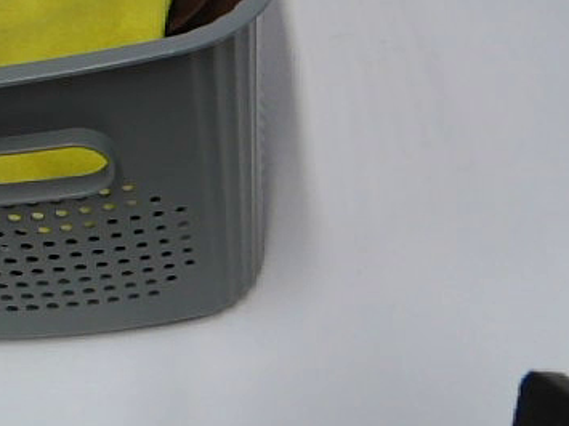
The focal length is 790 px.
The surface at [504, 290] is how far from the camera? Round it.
Approximately 0.43 m
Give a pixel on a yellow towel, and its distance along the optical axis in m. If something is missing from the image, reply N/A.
[64, 5], 0.55 m
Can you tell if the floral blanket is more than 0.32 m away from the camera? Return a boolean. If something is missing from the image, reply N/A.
N/A
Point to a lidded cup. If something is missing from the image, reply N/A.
N/A
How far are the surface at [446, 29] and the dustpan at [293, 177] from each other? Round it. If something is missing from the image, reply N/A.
N/A
